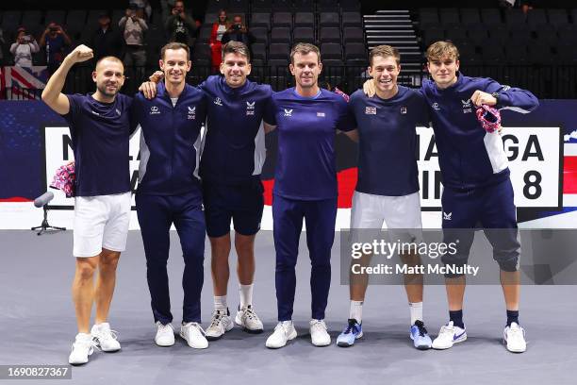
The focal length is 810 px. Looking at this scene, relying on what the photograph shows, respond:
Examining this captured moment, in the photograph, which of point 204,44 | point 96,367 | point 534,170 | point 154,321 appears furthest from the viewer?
point 204,44

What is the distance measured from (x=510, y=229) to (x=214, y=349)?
6.63 ft

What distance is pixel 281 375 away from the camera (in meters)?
4.61

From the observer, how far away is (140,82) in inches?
432

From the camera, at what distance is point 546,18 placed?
47.8 feet

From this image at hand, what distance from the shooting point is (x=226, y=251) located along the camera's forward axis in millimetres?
5469

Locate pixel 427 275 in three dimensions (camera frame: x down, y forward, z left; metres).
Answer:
(0.71, 6.99, -1.20)

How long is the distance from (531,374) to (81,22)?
11921mm

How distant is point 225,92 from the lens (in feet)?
17.2

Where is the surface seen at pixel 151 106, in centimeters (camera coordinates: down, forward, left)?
(-54, 506, 86)

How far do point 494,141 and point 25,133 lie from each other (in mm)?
6218

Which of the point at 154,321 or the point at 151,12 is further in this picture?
the point at 151,12

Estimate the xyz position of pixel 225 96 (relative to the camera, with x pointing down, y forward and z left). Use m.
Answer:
(-0.62, 5.22, 0.40)

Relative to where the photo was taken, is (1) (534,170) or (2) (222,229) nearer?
(2) (222,229)

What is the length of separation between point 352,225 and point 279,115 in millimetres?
852

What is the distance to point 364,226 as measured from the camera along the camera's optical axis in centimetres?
522

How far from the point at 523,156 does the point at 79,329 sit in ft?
17.5

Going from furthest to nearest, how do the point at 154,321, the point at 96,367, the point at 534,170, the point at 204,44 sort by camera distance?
1. the point at 204,44
2. the point at 534,170
3. the point at 154,321
4. the point at 96,367

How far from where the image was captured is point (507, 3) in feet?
50.1

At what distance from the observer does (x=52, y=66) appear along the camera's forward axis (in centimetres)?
1166

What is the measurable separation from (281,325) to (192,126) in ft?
4.54

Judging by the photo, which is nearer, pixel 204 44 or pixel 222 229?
pixel 222 229

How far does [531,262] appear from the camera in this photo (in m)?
7.58
